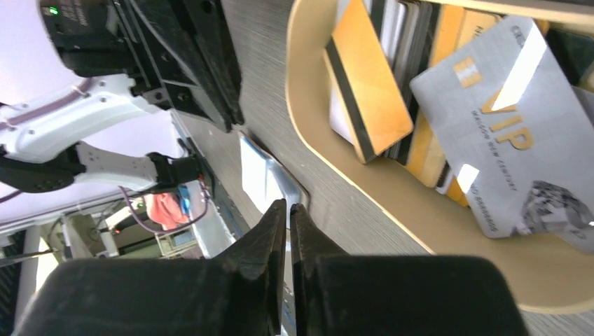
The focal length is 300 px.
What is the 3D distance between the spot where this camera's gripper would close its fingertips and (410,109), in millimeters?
84

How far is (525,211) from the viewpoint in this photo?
5.02 inches

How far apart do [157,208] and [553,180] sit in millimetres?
1291

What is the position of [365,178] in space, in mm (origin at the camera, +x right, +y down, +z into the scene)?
(42, 4, 177)

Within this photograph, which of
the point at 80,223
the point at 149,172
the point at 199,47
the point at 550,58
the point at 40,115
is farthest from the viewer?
the point at 80,223

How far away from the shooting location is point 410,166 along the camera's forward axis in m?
0.172

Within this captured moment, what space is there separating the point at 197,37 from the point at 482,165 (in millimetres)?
173

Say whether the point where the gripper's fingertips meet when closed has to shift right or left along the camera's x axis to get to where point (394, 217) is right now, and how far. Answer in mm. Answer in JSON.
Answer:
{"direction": "right", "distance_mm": 54}

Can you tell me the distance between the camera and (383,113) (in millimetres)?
163

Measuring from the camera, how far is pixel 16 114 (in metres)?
0.348

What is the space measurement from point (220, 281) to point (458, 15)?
14.3 centimetres

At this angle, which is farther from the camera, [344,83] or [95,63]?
[95,63]

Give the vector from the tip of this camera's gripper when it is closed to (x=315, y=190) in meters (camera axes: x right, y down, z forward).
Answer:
(0.025, 0.000, 0.154)

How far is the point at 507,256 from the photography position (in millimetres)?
130

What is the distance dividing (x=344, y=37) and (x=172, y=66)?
12.1 centimetres

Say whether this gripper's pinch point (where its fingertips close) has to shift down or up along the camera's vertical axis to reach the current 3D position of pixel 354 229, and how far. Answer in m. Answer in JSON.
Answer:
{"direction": "down", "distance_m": 0.032}

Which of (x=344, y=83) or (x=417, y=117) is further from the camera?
(x=344, y=83)

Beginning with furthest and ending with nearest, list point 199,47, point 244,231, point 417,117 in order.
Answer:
1. point 244,231
2. point 199,47
3. point 417,117

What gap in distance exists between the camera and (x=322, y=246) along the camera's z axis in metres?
0.089

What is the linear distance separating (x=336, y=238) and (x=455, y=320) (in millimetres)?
268

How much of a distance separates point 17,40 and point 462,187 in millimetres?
931

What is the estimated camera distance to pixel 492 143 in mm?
130

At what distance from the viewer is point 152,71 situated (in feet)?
0.746

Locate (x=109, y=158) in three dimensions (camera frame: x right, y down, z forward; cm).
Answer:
(-33.1, -2.4, 54.2)

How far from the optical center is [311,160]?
29.6 centimetres

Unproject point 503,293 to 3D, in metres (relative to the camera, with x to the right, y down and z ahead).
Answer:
(0.023, 0.013, 0.032)
